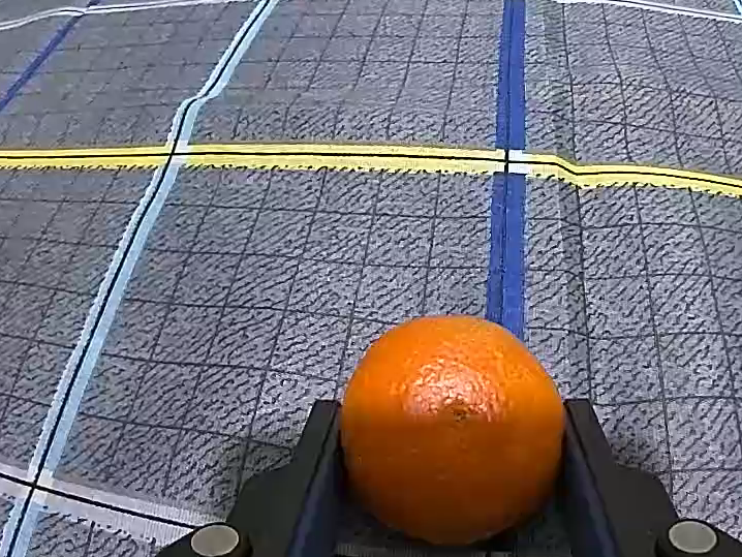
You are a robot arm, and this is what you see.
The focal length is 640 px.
> Between the orange near (452, 428) and the blue checked tablecloth near (661, 92), which is further from where the shot was taken?
blue checked tablecloth
> Determine the physical width of the orange near (452, 428). I need it in mm. Just the number.
37
